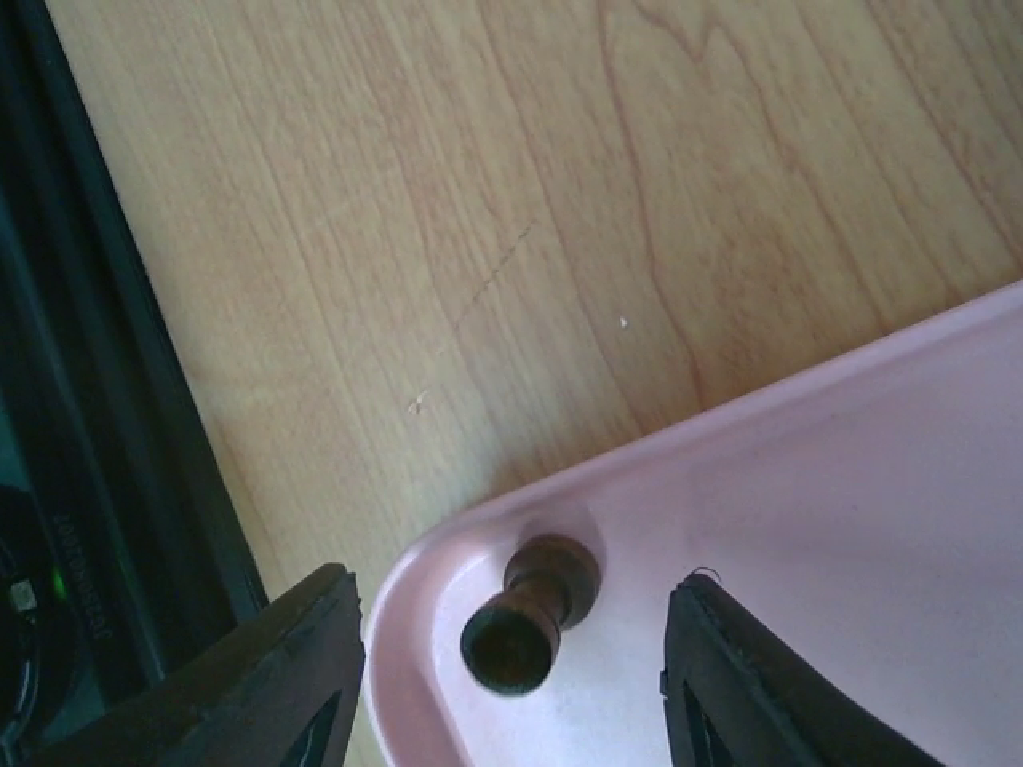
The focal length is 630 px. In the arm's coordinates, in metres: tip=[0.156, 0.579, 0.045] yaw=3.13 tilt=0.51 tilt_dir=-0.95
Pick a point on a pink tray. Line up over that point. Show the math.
Pink tray: at (851, 494)
Spot straight below the gripper: (519, 604)
Gap right in the image ≈ 0.049 m
Gap up in the image ≈ 0.017 m
Image right, in the arm's axes = (cos(yaw), sin(yaw)) = (cos(3.13), sin(3.13)) = (-1.000, 0.012)
Image up, in the arm's axes = (-sin(yaw), cos(yaw)) = (-0.012, -1.000)
Move = gap right * image right + gap up * image up = 0.049 * (-1.000, 0.012) + 0.017 * (-0.012, -1.000) = (-0.049, -0.016) m
Goal = tip + move = (0.156, 0.579) + (-0.049, -0.016) = (0.107, 0.563) m
Length of the move = sqrt((-0.049)^2 + (-0.016)^2) = 0.052 m
Lined up before the move (within 0.02 m)? 0.052 >= 0.02, so no
